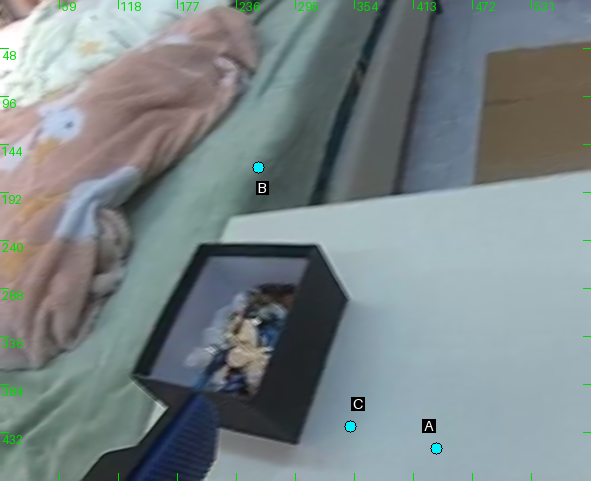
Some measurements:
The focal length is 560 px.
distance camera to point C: 33.3 centimeters
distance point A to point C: 5.8 centimeters
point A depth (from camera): 29.8 centimeters
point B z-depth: 62.1 centimeters
